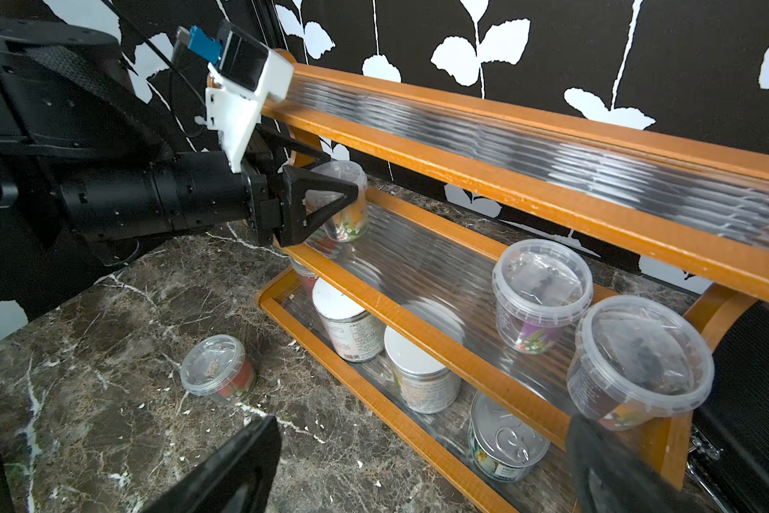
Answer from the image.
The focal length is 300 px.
Q1. how far left-right is the white-lidded jar @ column 356, row 329 relative to the hand
A. left: 8 cm B. right: 8 cm
A1. A.

Q2. Tell me the distance from the camera to the white-lidded jar @ column 356, row 329.
A. 16 cm B. 7 cm C. 77 cm D. 35 cm
A2. D.

